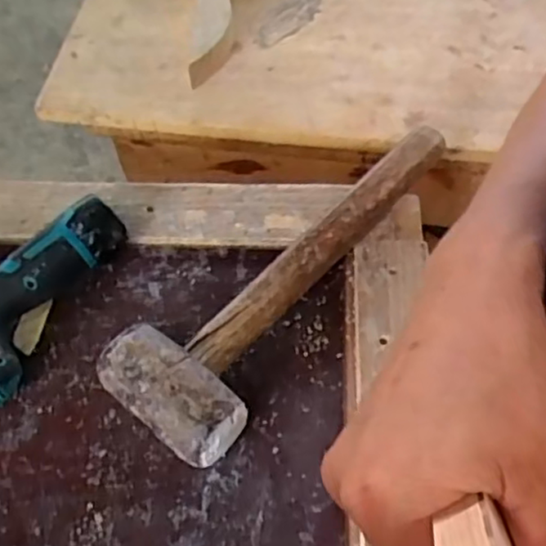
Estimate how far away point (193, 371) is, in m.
0.479
